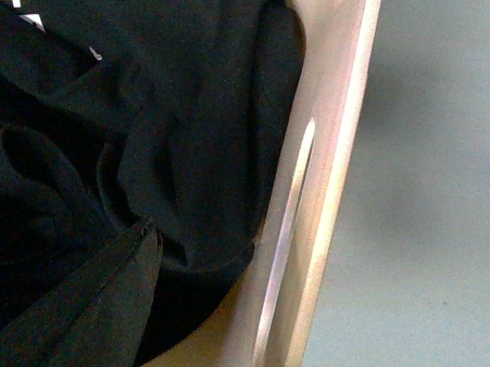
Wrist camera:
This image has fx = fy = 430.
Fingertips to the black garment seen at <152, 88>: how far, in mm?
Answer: 183
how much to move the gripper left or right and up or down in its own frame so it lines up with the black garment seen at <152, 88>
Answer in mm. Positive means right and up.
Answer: (-89, -38)
